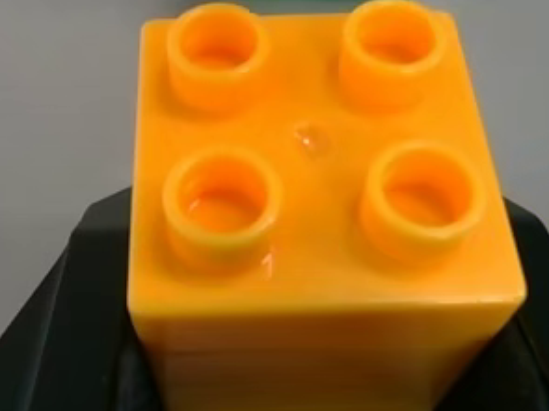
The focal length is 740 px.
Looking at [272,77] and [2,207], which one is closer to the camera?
[272,77]

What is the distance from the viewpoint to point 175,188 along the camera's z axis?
0.206 feet

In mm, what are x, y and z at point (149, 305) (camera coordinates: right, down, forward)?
(-11, 9, 63)

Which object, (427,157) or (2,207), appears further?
(2,207)

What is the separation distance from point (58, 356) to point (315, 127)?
0.032 meters

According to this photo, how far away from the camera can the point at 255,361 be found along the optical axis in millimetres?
72

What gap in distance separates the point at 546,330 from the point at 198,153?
1.39 inches

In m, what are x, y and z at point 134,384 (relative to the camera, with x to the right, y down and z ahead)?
(-0.013, 0.016, 0.066)

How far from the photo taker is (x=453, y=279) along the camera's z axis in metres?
0.065

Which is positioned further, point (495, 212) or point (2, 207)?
point (2, 207)

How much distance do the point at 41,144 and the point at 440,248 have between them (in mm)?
66

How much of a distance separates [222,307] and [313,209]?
0.012 meters

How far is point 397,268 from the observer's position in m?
0.065

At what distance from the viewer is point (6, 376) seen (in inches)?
2.55

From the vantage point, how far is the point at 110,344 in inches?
2.57

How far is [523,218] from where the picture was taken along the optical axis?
8.5cm

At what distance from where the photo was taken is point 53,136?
0.108 metres

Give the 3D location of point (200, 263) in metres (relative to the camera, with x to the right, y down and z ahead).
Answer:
(-0.006, 0.005, 0.063)

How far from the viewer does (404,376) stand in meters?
0.079

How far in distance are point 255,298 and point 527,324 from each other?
0.026 metres
